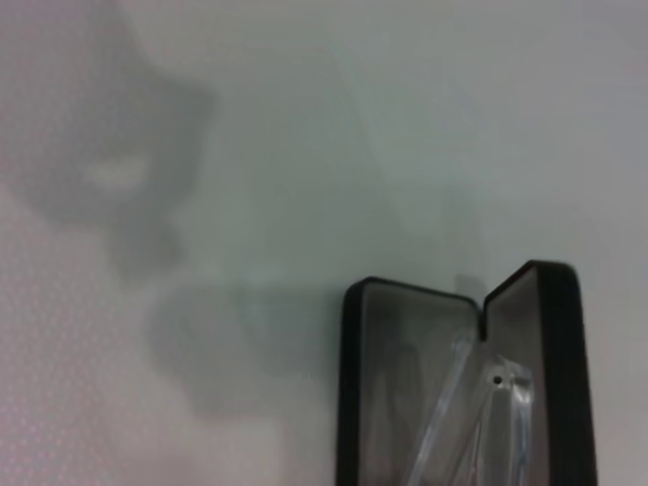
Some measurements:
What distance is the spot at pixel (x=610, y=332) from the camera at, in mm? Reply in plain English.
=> It's roughly 312 millimeters from the lens.
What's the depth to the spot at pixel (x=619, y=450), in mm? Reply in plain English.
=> I'd estimate 293 millimeters.
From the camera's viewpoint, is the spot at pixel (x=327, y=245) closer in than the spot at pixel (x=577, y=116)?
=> yep
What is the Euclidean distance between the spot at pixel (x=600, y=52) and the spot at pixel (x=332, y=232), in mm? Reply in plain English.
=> Just about 238 millimeters.
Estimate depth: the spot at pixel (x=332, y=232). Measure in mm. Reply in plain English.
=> About 264 millimeters from the camera.
